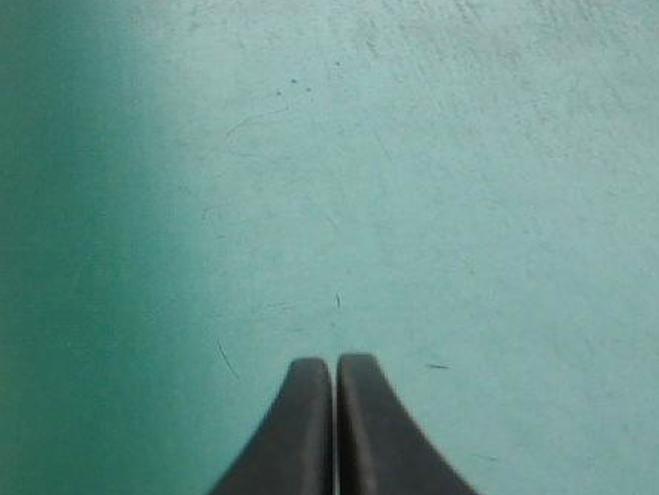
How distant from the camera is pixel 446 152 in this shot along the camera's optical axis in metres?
0.383

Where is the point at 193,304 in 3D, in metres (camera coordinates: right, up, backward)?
(-0.059, -0.025, -0.321)

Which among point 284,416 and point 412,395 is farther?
point 412,395

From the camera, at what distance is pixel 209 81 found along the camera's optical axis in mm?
412

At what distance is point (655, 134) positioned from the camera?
396 mm

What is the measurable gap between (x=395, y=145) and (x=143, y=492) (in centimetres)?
20.9

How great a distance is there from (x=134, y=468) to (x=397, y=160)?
7.67 inches

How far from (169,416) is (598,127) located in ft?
0.882

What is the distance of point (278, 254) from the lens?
1.111ft

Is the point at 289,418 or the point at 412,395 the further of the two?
the point at 412,395

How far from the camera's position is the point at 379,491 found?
80 millimetres

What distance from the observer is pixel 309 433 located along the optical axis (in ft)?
0.302

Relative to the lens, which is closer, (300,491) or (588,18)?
(300,491)

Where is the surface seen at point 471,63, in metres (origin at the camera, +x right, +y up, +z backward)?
(0.083, 0.108, -0.430)

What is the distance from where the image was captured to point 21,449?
280mm

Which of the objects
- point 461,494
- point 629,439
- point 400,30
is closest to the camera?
point 461,494

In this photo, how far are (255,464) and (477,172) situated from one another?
0.309 m

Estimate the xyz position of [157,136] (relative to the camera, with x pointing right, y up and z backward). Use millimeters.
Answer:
(-90, 58, -384)

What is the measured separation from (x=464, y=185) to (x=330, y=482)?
0.285 meters

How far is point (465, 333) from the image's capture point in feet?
1.039

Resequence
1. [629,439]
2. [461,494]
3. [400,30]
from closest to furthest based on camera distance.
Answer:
[461,494] < [629,439] < [400,30]

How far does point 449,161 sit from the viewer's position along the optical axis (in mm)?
380

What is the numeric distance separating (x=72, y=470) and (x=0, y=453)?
0.028 metres
